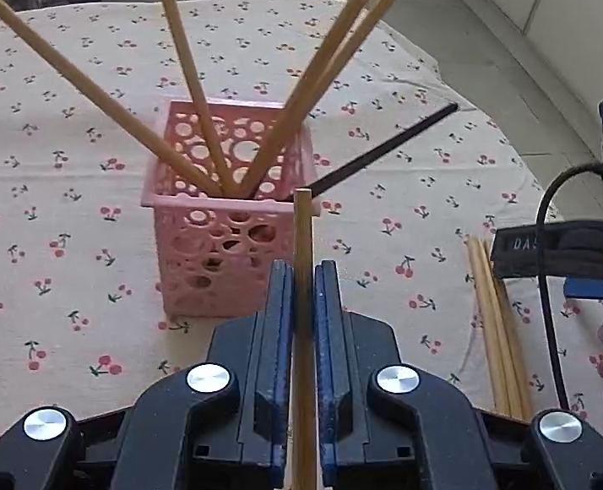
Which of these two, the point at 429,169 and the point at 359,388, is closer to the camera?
the point at 359,388

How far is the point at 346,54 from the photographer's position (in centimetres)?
22.9

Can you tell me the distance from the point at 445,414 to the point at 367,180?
0.321 m

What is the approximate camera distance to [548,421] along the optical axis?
6.9 centimetres

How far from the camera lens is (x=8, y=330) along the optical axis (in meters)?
0.261

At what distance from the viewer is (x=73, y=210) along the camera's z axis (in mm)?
322

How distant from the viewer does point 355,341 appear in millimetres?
94

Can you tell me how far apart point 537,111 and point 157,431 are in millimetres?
1073

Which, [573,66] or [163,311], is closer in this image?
[163,311]

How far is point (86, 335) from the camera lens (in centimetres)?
27.2

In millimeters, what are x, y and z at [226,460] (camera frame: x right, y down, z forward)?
(-10, 31, 69)

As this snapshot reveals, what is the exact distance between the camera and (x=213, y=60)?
1.442 feet

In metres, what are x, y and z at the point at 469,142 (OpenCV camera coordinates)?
(0.148, -0.087, 0.436)

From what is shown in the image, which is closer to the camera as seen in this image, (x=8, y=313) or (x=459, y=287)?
(x=8, y=313)

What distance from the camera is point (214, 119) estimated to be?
10.40 inches

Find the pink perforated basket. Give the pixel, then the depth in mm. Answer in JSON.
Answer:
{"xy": [221, 224], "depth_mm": 228}

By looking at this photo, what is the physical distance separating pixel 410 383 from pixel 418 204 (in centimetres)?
31.0

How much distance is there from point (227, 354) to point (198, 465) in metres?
0.028
